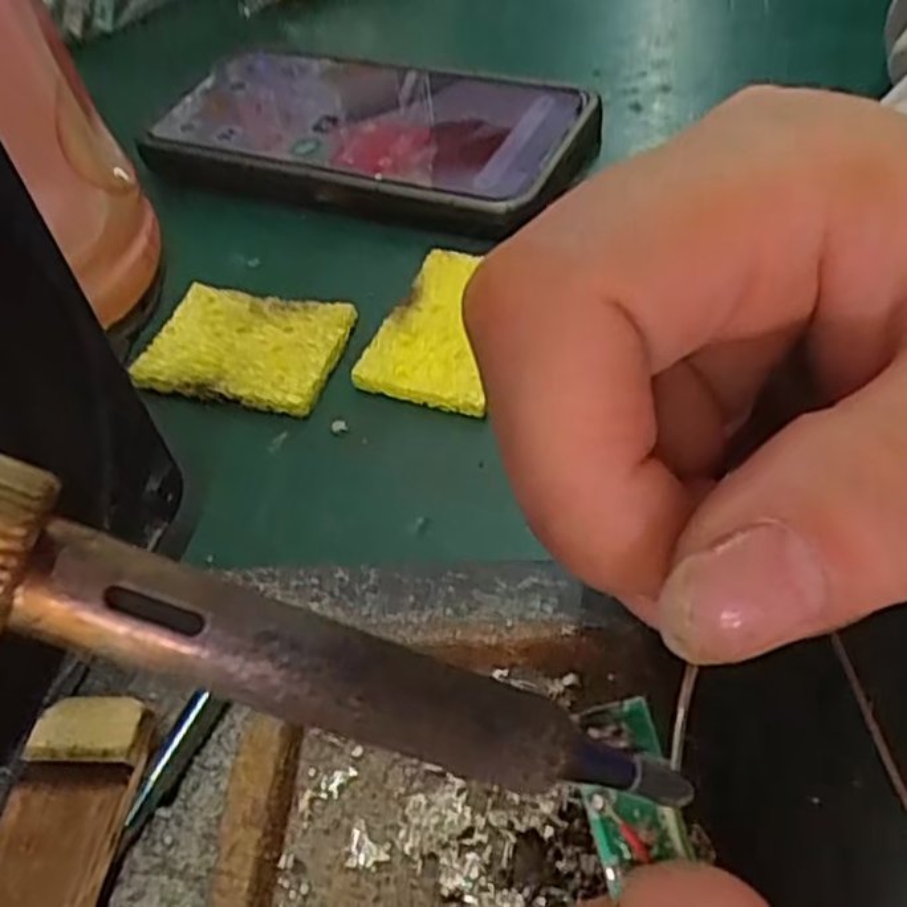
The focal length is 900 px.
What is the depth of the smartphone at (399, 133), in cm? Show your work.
Edge pixels: (155, 121), (580, 174)
Physical size across the line of sight: about 14.9 cm
Apparent size = sqrt((580 - 155)^2 + (174 - 121)^2) = 428 px
Distance from the camera = focal length * physical size / apparent size = 900 * 14.9 / 428 = 31.3 cm
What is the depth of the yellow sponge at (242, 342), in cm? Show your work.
Edge pixels: (129, 374), (356, 310)
Physical size across the line of sight: about 6.7 cm
Apparent size = sqrt((356 - 129)^2 + (374 - 310)^2) = 236 px
Distance from the camera = focal length * physical size / apparent size = 900 * 6.7 / 236 = 25.6 cm
